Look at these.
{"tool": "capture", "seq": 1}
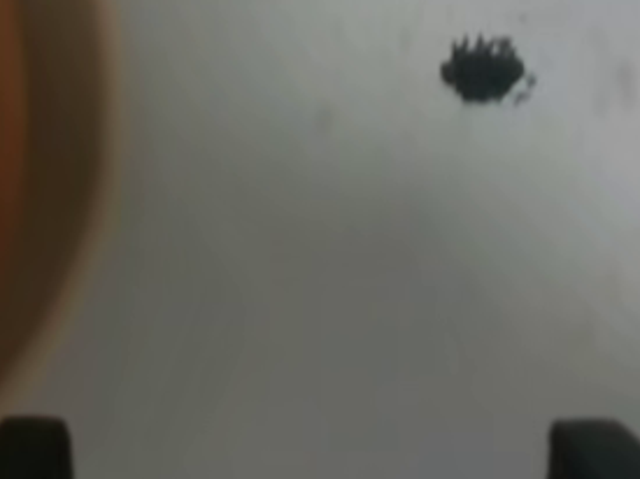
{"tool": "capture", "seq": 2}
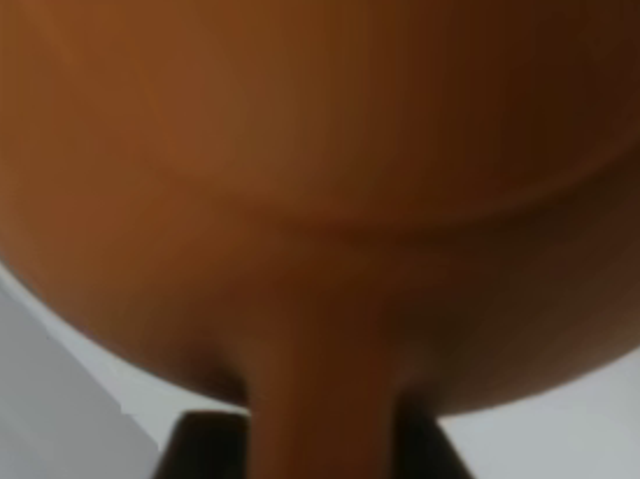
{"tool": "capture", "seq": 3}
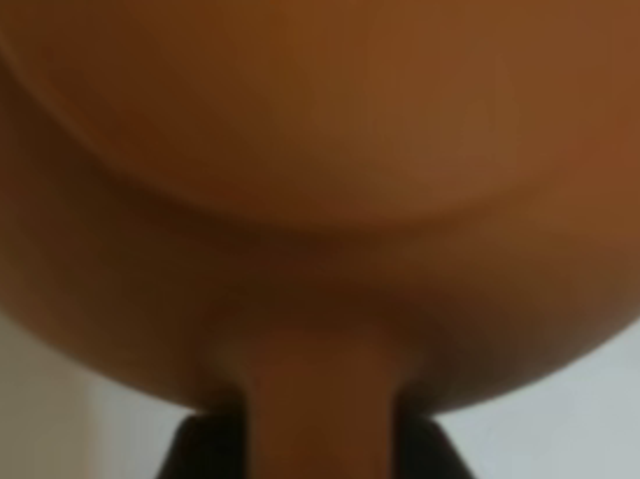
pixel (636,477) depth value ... 218mm.
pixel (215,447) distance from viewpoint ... 97mm.
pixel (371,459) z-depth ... 93mm.
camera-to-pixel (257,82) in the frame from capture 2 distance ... 88mm.
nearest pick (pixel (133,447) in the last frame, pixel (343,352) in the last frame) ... Pixel (343,352) in the last frame.
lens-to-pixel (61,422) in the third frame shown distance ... 221mm.
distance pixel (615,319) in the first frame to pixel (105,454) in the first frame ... 63mm.
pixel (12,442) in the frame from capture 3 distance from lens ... 221mm.
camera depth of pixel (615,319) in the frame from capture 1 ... 174mm.
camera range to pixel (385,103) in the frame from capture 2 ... 88mm.
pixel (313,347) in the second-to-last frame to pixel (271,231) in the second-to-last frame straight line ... 9mm.
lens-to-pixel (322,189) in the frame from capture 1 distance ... 177mm.
